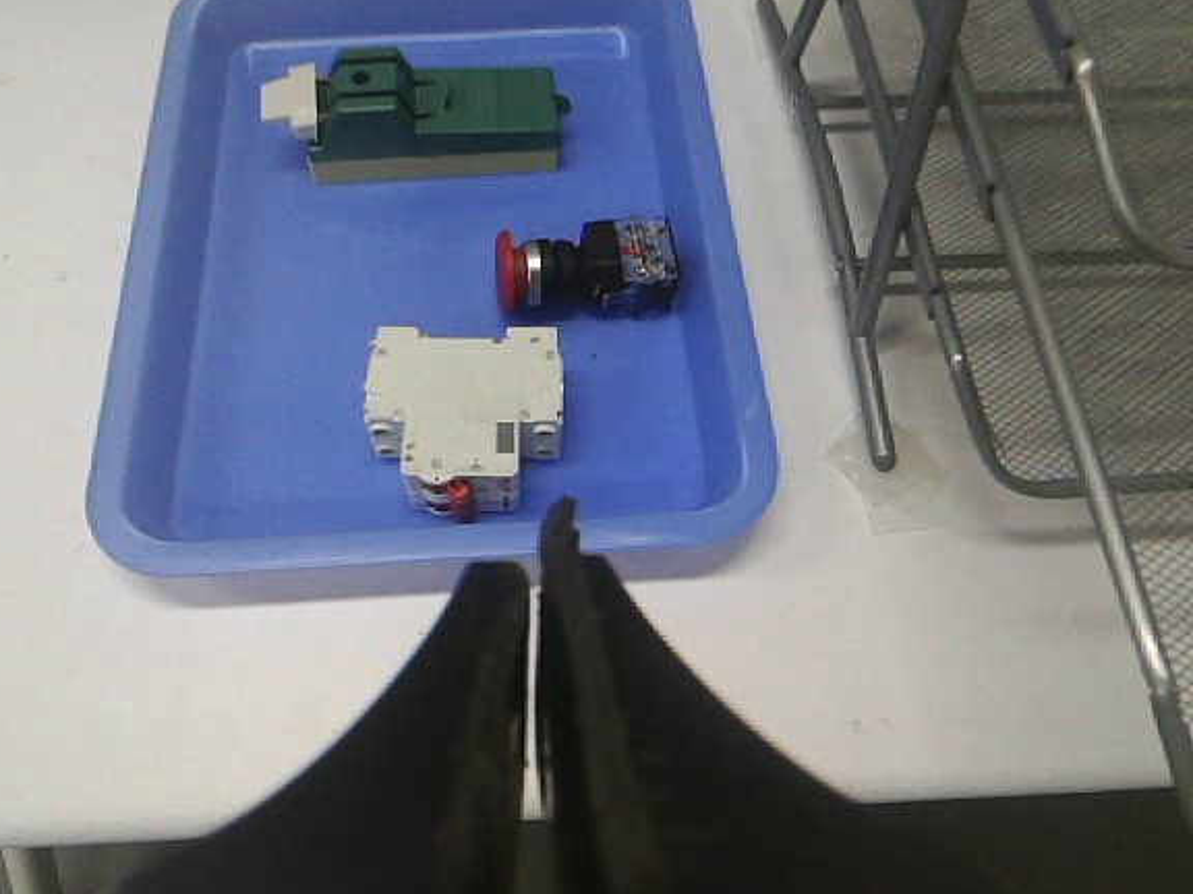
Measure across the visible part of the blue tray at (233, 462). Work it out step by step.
Actual size: about 25.8 cm
Edge pixels: (124, 278), (734, 245)
Apparent size = sqrt((734 - 124)^2 + (278 - 245)^2) = 611 px
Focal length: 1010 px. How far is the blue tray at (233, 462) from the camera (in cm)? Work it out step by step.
Distance from the camera = focal length * actual size / apparent size = 1010 * 25.8 / 611 = 42.6 cm
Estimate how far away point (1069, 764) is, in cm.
36.0
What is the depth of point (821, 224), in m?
0.48
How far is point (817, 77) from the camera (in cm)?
51.5
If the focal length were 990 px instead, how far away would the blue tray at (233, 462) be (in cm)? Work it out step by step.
Distance from the camera = focal length * actual size / apparent size = 990 * 25.8 / 611 = 41.8 cm
